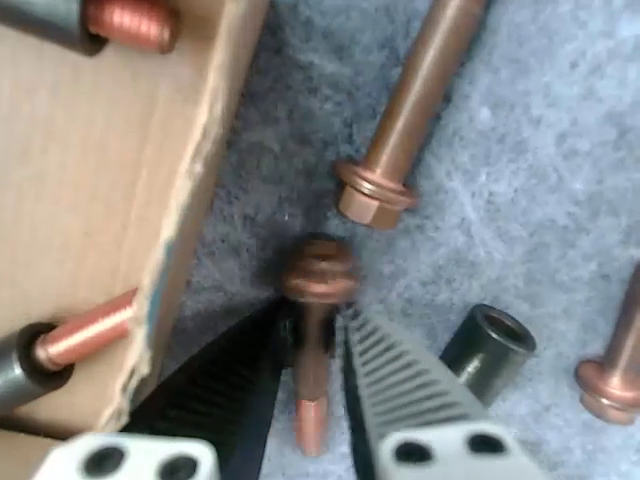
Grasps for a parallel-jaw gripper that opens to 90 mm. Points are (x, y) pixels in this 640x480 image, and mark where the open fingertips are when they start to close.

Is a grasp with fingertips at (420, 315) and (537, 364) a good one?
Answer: Yes

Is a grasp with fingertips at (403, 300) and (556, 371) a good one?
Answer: Yes

